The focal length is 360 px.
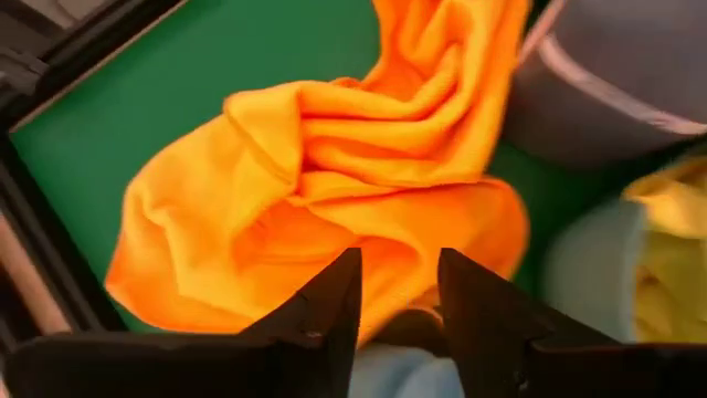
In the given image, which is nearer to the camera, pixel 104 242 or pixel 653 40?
pixel 653 40

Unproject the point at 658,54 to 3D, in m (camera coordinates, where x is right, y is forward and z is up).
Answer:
(0.109, 0.128, 0.053)

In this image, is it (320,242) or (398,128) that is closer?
(398,128)

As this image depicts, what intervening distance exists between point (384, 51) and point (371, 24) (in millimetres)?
34

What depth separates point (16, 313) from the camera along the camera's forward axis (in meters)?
0.255

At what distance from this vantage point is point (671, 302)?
18.8 cm

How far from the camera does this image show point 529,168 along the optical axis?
0.246 m

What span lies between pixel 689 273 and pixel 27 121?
445 millimetres

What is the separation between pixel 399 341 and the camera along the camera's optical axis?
0.219 m

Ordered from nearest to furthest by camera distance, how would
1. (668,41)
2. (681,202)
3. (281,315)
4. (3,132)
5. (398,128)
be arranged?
(281,315) < (668,41) < (681,202) < (398,128) < (3,132)

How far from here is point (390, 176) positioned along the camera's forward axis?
20.5 cm

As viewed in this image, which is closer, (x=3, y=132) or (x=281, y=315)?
(x=281, y=315)

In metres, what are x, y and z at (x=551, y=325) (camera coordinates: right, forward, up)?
(0.033, 0.061, -0.021)

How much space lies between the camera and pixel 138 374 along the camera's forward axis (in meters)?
0.036

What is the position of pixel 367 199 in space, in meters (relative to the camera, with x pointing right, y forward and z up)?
(0.006, 0.214, 0.002)

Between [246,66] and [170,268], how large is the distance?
15.7 centimetres

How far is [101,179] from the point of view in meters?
0.274

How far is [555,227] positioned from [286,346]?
0.246 meters

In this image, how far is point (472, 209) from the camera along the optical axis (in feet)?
0.657

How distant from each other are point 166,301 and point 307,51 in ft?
0.676

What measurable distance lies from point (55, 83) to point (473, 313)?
13.46 inches

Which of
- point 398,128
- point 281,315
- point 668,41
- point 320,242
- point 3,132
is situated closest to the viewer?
point 281,315

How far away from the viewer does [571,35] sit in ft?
0.477
